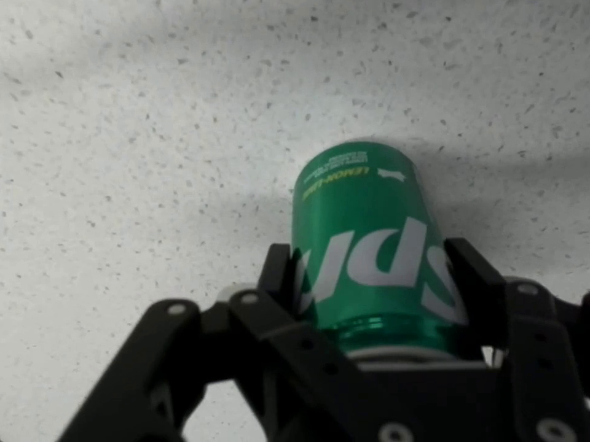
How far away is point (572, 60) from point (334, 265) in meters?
0.120

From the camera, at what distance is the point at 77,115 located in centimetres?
18.7

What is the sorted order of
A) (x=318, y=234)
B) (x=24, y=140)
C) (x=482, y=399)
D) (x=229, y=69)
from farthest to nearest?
(x=24, y=140), (x=229, y=69), (x=318, y=234), (x=482, y=399)

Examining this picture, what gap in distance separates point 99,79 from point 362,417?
16.4 cm

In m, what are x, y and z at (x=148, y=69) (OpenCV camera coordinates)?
(-0.058, -0.060, 0.174)

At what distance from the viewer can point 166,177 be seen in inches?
8.05

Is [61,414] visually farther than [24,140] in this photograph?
Yes

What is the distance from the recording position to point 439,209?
0.210 metres

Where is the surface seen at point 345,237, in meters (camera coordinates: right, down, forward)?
(0.016, 0.005, 0.144)

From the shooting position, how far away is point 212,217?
8.58 inches

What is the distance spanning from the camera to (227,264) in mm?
237

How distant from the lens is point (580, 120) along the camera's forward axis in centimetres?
18.1

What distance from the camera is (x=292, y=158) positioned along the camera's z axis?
19.6 cm

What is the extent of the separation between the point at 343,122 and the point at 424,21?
4.7 cm

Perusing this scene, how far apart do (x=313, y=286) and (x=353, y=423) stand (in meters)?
0.067

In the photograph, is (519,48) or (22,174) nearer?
(519,48)

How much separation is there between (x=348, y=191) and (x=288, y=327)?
72 mm

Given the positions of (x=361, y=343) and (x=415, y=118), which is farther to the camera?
(x=415, y=118)

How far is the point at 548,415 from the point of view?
0.074 metres

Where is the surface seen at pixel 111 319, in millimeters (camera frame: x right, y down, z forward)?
(-111, 59, 268)

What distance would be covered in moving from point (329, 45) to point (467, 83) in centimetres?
5.5

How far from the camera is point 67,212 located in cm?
21.9

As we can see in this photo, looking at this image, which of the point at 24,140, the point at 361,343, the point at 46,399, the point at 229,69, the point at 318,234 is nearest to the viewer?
the point at 361,343
